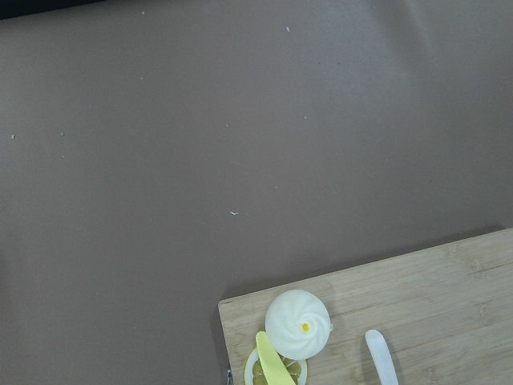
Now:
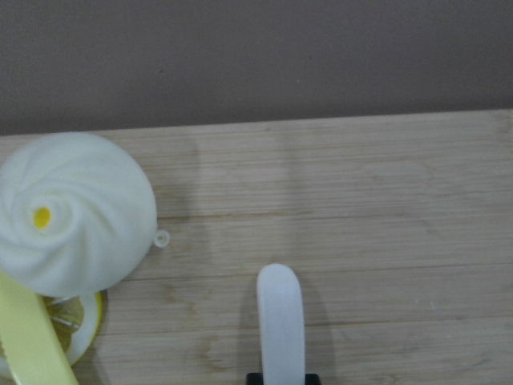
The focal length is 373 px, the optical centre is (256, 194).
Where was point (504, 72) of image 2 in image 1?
[441, 227]
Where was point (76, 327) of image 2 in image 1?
[298, 375]
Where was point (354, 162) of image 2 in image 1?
[394, 278]
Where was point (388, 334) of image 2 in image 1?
[425, 349]
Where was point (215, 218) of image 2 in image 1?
[345, 313]
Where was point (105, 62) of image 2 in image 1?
[278, 253]
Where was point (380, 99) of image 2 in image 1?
[395, 247]
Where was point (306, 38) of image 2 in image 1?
[360, 227]
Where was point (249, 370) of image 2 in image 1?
[370, 380]
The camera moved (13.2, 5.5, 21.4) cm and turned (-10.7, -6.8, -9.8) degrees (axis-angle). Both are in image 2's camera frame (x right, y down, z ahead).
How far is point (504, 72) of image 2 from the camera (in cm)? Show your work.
In image 1: (441, 227)
Lens distortion: small
With the camera's turn undone = (441, 227) rotated by (10.7, 6.8, 9.8) degrees = (495, 194)
Parallax in y = 194 − 72 = 122 px
Pixels from centre = 194 − 194 = 0 px
Depth = (focal length × move down − pixels from centre × move ahead) / parallax = (373 × 5.5 − 0 × 21.4) / 122 = (2051.5 − 0) / 122 = 2051.5 / 122 = 16.8 cm
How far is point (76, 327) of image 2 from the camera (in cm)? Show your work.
In image 1: (298, 375)
Lens distortion: small
With the camera's turn undone = (298, 375) rotated by (10.7, 6.8, 9.8) degrees = (315, 305)
Parallax in x = 315 − 76 = 239 px
Pixels from centre = 315 − 256 = 59 px
Depth = (focal length × move right − pixels from centre × move ahead) / parallax = (373 × 13.2 − 59 × 21.4) / 239 = (4923.6 − 1262.6) / 239 = 3661 / 239 = 15.3 cm
